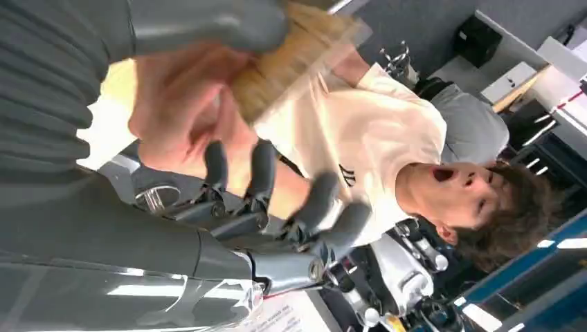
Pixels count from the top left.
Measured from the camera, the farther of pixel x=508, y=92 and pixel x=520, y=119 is pixel x=520, y=119.
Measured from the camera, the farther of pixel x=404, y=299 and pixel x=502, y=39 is pixel x=502, y=39.
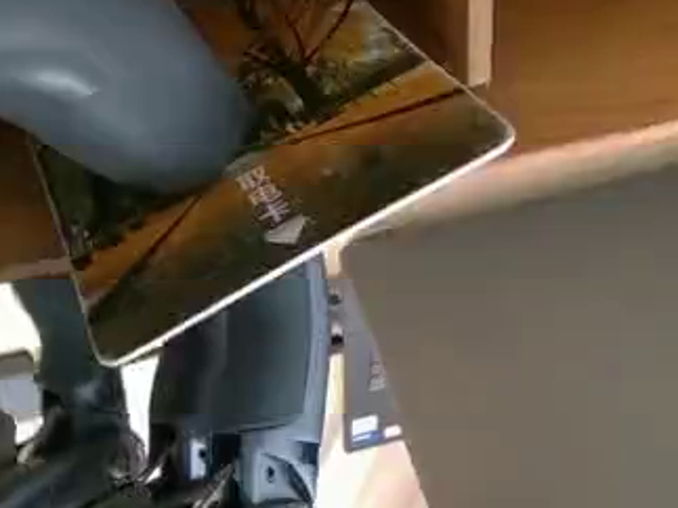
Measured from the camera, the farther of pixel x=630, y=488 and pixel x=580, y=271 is pixel x=580, y=271.
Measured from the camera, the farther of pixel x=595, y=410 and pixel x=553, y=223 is pixel x=553, y=223.
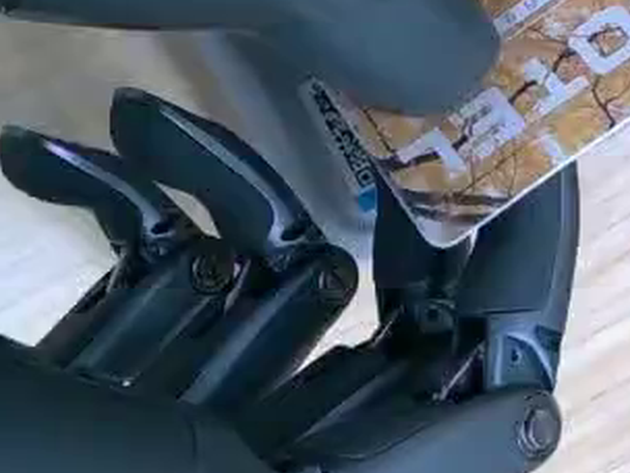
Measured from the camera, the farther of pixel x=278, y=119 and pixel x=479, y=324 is pixel x=278, y=119.
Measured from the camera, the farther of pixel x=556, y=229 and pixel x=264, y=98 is pixel x=264, y=98.
